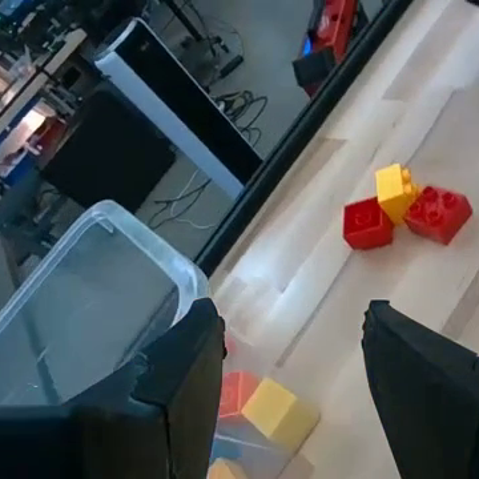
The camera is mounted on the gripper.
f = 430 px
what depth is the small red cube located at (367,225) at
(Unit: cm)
32.4 centimeters.
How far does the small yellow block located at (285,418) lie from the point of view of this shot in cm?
27.1 centimeters.
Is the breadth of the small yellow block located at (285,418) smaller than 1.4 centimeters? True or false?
False.
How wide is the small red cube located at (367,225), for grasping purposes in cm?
3.6 centimeters.
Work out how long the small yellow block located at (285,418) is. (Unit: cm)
4.4 centimeters.
